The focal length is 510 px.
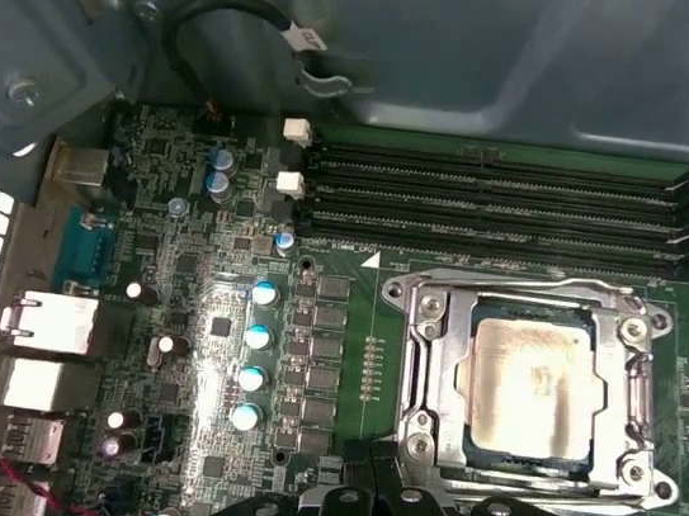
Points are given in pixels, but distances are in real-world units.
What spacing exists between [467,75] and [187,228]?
110 mm

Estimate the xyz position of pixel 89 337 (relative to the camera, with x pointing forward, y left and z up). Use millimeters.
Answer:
(146, 75, -24)

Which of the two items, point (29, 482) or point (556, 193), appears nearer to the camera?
point (29, 482)

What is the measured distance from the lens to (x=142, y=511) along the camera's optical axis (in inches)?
6.25

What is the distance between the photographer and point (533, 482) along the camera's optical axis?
0.524 ft

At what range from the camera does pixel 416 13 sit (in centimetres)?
14.2

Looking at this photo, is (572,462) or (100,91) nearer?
(100,91)

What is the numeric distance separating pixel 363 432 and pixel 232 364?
50 millimetres

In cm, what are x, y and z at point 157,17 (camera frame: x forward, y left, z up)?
(14.7, 5.5, 7.0)

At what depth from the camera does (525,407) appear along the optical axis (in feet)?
0.534

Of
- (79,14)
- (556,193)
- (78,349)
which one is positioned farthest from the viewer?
(556,193)

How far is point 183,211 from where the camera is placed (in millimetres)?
183

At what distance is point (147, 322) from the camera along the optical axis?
174 millimetres

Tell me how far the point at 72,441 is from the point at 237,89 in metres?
0.131

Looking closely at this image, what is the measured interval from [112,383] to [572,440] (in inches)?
6.05

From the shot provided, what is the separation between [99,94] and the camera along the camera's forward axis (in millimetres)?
141

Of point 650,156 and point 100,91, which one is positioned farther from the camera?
point 650,156

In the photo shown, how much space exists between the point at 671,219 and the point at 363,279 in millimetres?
114

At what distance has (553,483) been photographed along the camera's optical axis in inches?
6.29

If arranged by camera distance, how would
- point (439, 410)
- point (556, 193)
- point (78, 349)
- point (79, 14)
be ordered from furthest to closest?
point (556, 193), point (439, 410), point (78, 349), point (79, 14)

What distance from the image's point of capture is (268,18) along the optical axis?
0.474 ft

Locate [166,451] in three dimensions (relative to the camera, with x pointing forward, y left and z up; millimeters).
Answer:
(159, 57, -63)

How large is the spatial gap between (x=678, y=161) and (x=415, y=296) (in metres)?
0.115
